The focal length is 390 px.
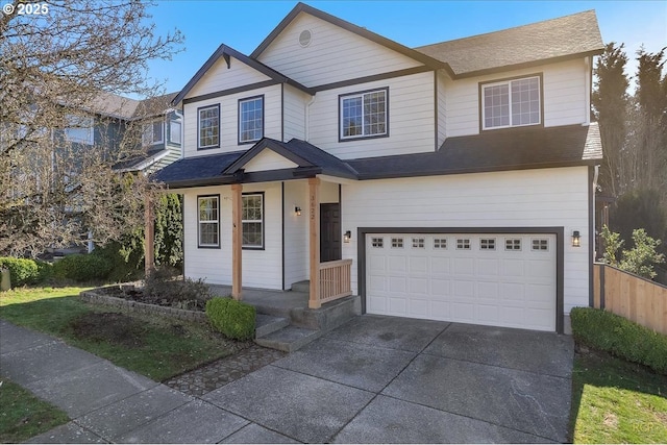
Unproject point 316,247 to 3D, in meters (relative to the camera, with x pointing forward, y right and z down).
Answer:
(8.52, -0.38, 0.55)

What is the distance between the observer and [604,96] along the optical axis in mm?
25438

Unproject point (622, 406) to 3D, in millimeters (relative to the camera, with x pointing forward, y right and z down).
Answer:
(5148, 3824, 2439)

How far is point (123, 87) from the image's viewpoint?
5.40 meters

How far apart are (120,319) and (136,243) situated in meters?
5.80

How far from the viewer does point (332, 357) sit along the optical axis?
694cm

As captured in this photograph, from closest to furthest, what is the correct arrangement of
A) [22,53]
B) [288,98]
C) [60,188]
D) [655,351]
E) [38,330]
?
1. [22,53]
2. [60,188]
3. [655,351]
4. [38,330]
5. [288,98]

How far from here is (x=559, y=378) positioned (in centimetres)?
595

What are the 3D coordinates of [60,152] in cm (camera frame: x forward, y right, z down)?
(599, -419, -107)

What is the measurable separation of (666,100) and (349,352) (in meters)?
28.7

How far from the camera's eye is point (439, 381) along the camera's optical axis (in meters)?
5.86

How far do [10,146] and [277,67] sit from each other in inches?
342

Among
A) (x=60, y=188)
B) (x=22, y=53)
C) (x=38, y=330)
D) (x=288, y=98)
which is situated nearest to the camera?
(x=22, y=53)

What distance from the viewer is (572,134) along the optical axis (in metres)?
8.74

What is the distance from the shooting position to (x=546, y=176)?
800 cm

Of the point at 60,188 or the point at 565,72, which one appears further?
the point at 565,72

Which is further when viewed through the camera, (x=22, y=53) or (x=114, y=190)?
(x=114, y=190)

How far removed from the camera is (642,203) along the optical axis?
17.8 meters

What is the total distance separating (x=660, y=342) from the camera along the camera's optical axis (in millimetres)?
6438

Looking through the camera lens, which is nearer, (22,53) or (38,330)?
(22,53)

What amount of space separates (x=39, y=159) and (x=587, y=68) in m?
11.1

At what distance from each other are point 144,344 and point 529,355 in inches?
278

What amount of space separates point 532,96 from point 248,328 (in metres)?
8.69
